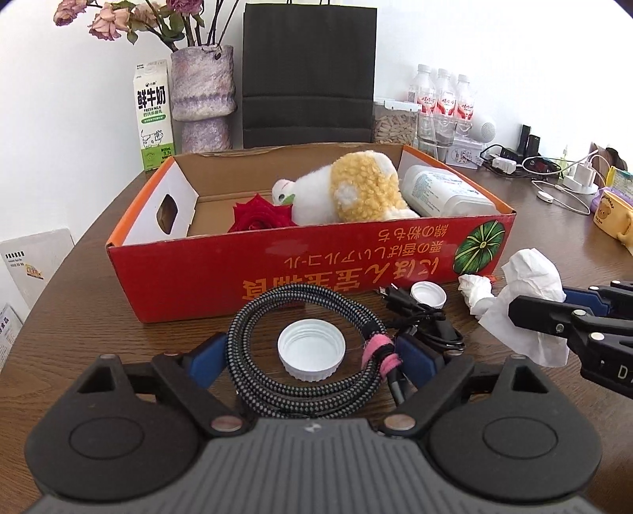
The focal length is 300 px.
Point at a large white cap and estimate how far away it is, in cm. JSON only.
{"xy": [311, 350], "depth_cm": 17.6}
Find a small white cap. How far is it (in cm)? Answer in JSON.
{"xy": [427, 295], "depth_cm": 22.5}
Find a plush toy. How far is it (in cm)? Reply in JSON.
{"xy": [356, 190], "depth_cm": 22.4}
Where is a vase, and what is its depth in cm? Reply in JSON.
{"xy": [202, 91], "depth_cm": 44.8}
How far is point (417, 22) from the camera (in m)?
0.500
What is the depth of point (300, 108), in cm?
51.2
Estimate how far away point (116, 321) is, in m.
0.202
